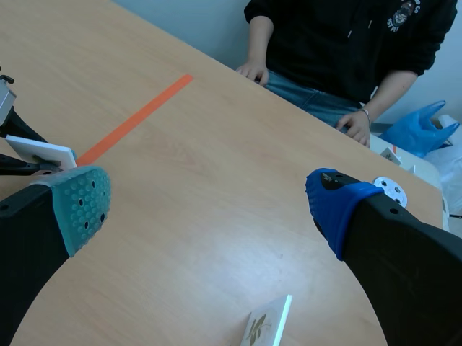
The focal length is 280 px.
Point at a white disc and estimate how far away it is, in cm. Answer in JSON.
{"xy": [393, 190], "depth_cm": 59.0}
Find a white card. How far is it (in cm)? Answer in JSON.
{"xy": [26, 148], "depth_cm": 31.6}
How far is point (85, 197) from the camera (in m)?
0.106
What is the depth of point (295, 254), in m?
0.426
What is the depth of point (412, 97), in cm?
150.2
